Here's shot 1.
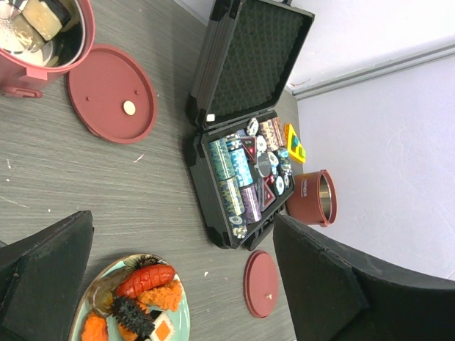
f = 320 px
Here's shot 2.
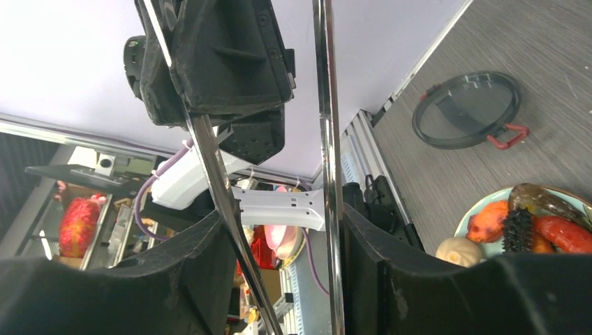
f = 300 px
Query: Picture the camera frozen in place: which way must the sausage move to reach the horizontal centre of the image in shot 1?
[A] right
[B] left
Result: A
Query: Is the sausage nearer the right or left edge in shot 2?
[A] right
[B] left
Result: A
